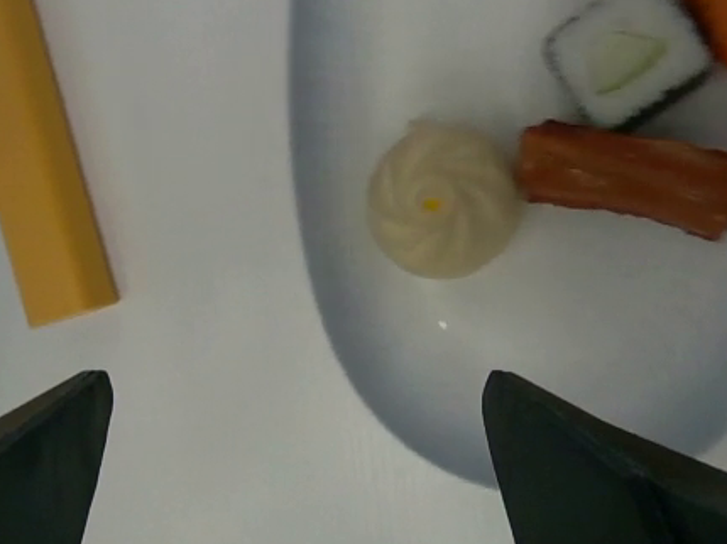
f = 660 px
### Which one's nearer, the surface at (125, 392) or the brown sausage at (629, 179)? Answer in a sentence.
Comparing the surface at (125, 392) with the brown sausage at (629, 179), the nearer to the camera is the brown sausage at (629, 179).

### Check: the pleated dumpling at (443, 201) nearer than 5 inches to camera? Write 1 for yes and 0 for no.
0

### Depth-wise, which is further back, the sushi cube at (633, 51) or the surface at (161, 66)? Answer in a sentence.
Seen from the camera, of the sushi cube at (633, 51) and the surface at (161, 66) the further one is the surface at (161, 66).

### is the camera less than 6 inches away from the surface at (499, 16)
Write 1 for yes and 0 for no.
0

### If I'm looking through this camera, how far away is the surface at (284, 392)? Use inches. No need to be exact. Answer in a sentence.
Looking through the camera, the surface at (284, 392) is about 13 inches away.

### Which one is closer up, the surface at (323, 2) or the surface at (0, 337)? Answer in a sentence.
From the camera's viewpoint, the closer of the surface at (323, 2) and the surface at (0, 337) is the surface at (323, 2).

